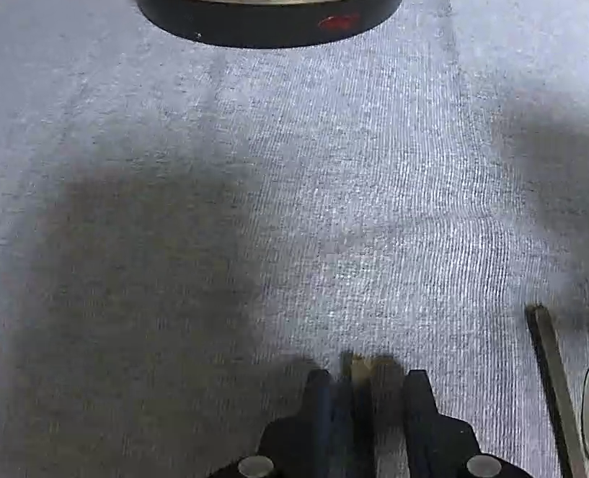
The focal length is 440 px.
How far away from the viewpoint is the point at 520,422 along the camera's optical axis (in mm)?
120

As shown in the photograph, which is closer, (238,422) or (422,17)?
(238,422)

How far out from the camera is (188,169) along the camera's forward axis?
15.6cm

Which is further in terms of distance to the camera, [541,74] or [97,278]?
[541,74]

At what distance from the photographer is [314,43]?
188 millimetres

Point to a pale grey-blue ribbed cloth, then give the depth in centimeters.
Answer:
(148, 137), 16.2 centimeters

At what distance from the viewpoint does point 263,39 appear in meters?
0.18

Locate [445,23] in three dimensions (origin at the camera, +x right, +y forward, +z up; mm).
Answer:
(77, 209, 119)

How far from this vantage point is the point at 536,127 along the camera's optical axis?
179 mm

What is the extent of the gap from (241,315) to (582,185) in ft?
0.51

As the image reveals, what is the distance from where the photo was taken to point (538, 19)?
0.23 m

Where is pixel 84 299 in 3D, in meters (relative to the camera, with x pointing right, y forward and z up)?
(-0.069, 0.133, -0.018)

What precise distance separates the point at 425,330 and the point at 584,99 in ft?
0.55

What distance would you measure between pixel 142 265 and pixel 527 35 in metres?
0.24

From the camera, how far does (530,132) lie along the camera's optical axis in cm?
17.7

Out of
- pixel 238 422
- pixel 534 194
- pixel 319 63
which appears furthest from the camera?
pixel 319 63

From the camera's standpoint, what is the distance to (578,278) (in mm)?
145

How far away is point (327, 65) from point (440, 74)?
53mm
